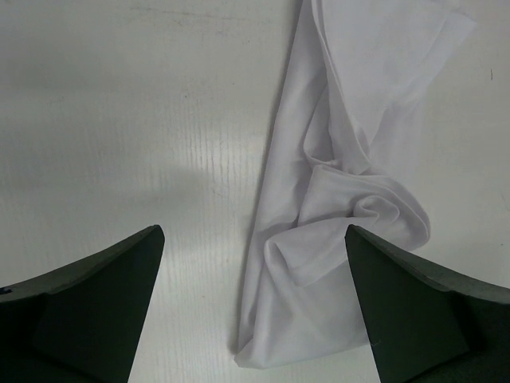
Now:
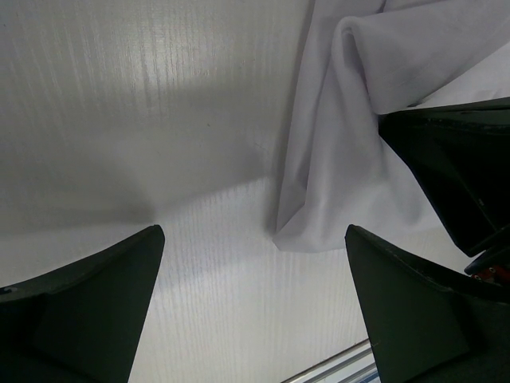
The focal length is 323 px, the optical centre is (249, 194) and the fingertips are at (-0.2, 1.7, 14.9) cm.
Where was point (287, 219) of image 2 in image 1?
[244, 344]
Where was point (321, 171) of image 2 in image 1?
[263, 319]
